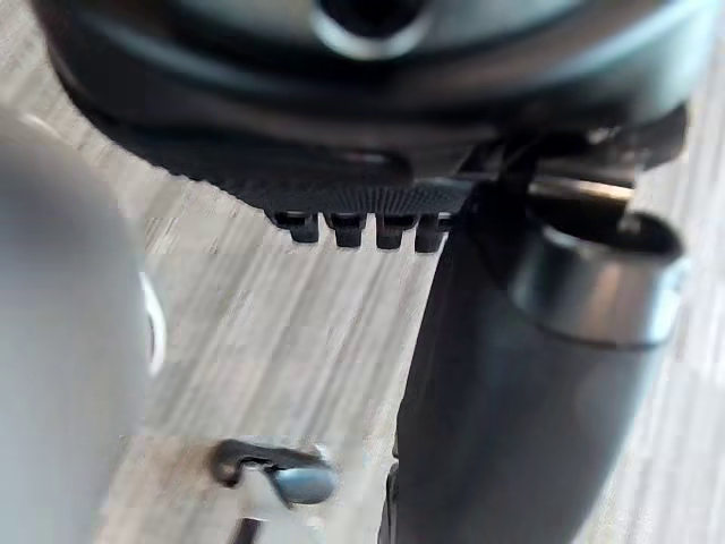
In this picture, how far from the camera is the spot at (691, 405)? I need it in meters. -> Approximately 0.877 meters.
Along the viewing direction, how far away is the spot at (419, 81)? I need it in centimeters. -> Approximately 4.5 centimeters.
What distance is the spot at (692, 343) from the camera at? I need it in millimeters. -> Approximately 894 millimeters.
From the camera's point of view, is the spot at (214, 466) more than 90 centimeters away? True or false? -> False.
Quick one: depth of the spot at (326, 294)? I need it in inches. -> Approximately 24.8 inches.
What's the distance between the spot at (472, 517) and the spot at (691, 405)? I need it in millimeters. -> Approximately 1174 millimeters.
